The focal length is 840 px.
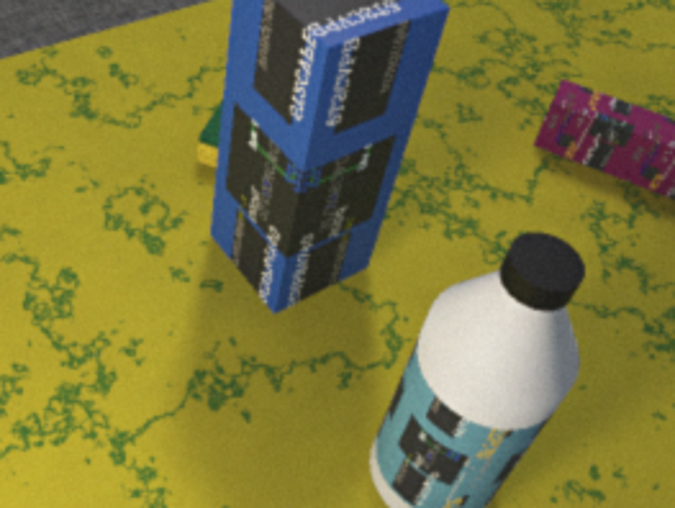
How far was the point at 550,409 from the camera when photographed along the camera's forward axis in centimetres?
36.7

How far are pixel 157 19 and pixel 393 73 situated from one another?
0.351 m

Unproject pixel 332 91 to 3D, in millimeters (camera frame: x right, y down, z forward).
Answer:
(-3, -77, 392)

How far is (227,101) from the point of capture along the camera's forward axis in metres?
0.460

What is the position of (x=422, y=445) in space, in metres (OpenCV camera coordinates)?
(0.039, 0.089, 0.401)

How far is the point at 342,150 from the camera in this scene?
0.434 meters

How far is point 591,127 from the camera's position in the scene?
25.03 inches

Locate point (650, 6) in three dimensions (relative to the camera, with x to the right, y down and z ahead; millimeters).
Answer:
(306, -244, 838)

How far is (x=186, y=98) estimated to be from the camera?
63.4cm

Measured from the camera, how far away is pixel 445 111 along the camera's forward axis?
0.677 meters

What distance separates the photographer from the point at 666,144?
62.3cm

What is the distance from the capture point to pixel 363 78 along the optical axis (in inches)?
15.76

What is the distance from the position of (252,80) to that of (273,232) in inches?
3.58

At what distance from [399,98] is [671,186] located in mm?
303

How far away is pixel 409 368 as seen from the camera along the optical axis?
0.399 metres
